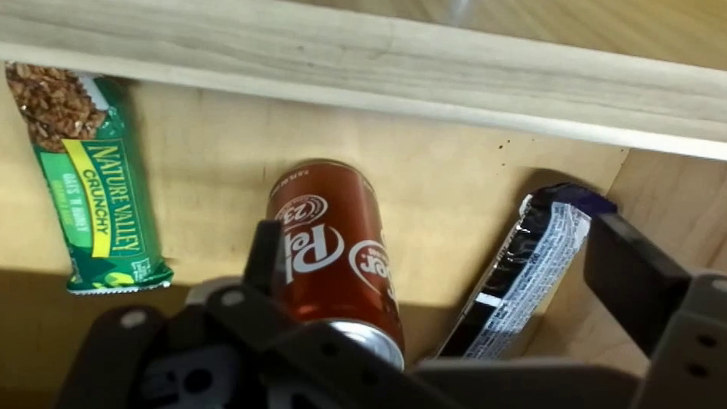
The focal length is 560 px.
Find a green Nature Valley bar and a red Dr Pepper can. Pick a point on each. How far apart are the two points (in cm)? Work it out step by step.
Green Nature Valley bar: at (102, 197), depth ~ 25.5 cm
Red Dr Pepper can: at (334, 245), depth ~ 21.9 cm
Gap in the image plane ~ 10.6 cm
Depth gap = 25.5 - 21.9 = 3.6 cm
Straight-line distance = sqrt(gap in the image plane**2 + depth gap**2) = sqrt(10.6**2 + 3.6**2) = 11.2 cm
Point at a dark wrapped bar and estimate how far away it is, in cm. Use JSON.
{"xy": [518, 282], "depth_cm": 30.3}
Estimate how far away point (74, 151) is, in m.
0.241
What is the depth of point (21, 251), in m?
0.300
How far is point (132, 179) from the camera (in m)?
0.256
